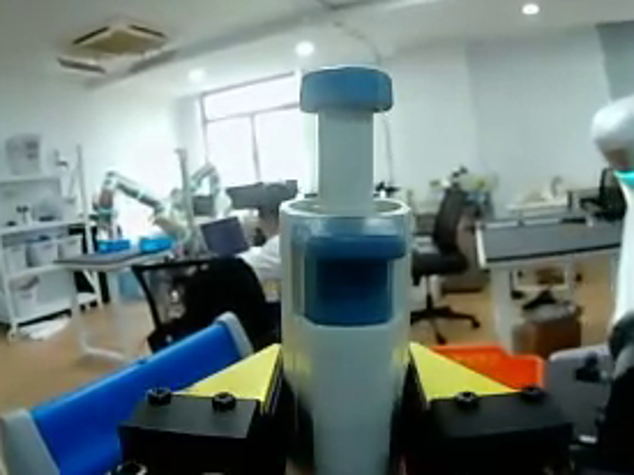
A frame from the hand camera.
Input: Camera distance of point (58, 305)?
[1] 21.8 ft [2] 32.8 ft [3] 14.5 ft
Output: [3] 14.5 ft
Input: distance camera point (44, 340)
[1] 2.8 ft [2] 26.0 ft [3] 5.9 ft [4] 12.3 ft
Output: [4] 12.3 ft
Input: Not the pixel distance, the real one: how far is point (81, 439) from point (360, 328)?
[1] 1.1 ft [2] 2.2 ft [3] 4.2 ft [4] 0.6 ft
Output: [1] 1.1 ft
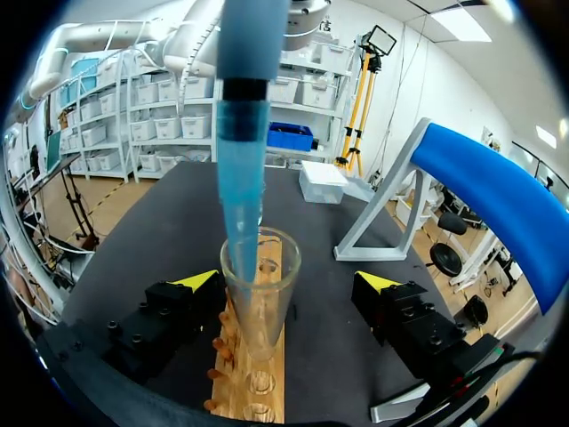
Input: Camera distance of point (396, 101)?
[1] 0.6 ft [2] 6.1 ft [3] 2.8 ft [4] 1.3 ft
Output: [2] 6.1 ft
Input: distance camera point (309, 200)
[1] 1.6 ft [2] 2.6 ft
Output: [1] 1.6 ft
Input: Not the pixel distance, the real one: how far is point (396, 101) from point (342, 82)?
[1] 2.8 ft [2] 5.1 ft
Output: [1] 2.8 ft
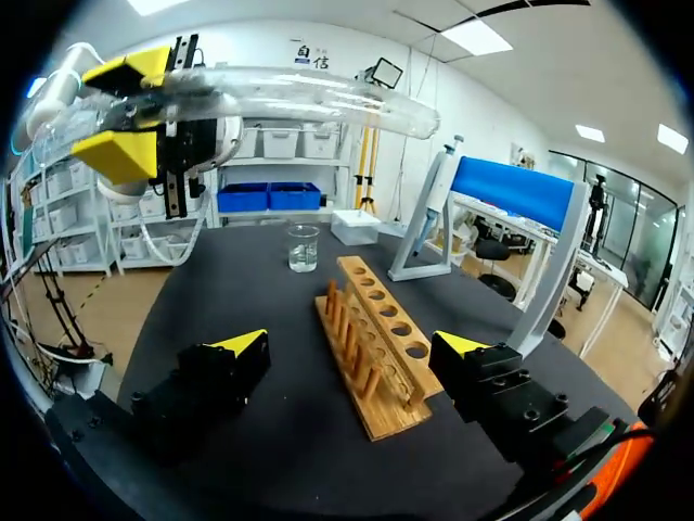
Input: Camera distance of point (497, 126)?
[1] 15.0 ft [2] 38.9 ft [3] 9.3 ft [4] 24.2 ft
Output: [3] 9.3 ft
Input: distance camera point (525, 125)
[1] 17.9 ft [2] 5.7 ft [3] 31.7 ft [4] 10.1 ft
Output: [4] 10.1 ft
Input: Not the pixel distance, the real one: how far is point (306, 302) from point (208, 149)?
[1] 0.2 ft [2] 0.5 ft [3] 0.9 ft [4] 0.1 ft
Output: [3] 0.9 ft
